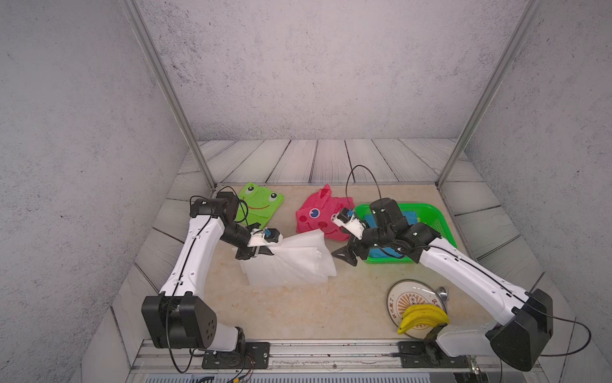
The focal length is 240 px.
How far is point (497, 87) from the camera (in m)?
0.874
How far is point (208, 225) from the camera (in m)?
0.514
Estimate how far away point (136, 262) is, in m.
0.735
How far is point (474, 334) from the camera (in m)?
0.521
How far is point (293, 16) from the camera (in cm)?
74.7
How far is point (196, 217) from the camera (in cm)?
52.8
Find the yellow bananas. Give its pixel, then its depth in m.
(424, 312), 0.759 m
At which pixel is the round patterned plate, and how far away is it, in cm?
(404, 294), 86.5 cm
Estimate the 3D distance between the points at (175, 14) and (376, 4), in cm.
61.3
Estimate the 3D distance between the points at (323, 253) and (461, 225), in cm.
76.1
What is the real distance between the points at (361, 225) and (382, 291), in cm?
33.3
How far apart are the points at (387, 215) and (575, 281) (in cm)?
53.3
